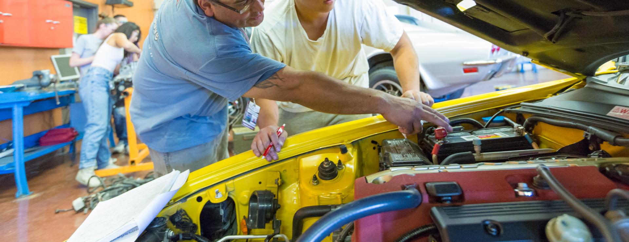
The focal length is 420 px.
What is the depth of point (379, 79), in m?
3.91
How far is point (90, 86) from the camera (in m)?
3.86
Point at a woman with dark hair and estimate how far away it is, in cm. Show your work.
Position in the image: (102, 101)
Edge pixels: (84, 184), (122, 24)
Size in pixels = √((122 - 84)² + (184 - 24)²) = 164 px
True size ≈ 151.9 cm
Distance from the camera = focal length · true size / size in pixels = 420 · 151.9 / 164 = 389.0 cm
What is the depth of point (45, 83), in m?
4.15
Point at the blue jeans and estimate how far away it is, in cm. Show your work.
Position in the image: (96, 117)
Edge pixels: (95, 166), (96, 66)
Size in pixels = √((96 - 95)² + (166 - 66)²) = 100 px
True size ≈ 91.5 cm
Distance from the camera = focal length · true size / size in pixels = 420 · 91.5 / 100 = 384.3 cm
